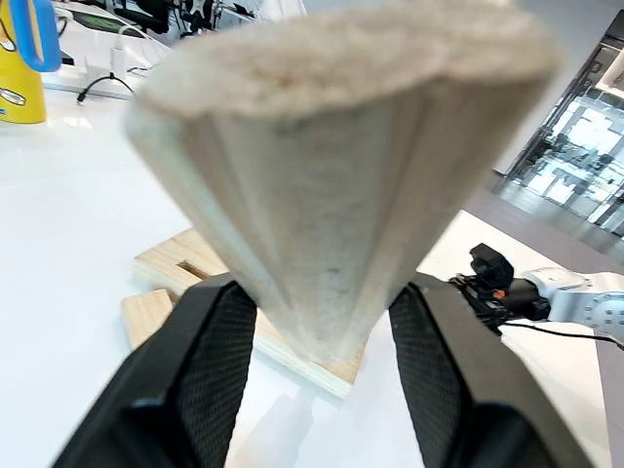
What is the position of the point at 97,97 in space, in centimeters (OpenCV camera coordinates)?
(-45.6, -32.7, 60.7)

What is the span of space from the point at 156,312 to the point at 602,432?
1.721ft

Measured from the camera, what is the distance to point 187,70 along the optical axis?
42 mm

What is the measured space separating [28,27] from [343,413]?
0.61 metres

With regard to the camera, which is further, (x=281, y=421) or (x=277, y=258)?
(x=281, y=421)

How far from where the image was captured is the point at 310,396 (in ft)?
0.87

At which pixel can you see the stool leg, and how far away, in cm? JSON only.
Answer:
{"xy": [342, 195], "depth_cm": 4.6}

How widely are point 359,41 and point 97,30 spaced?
4.704 ft

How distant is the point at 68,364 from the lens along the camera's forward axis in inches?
8.69

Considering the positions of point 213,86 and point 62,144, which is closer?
point 213,86

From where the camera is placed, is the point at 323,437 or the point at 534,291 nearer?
the point at 323,437

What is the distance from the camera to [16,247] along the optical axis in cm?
28.1

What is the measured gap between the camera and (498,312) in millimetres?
327

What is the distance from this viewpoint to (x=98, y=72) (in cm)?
61.6

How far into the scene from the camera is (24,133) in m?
0.43

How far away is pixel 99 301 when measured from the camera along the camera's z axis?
267mm

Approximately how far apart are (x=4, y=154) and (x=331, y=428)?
0.52 metres

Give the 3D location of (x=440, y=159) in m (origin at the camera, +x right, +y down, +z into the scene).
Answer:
(0.018, -0.014, 0.044)
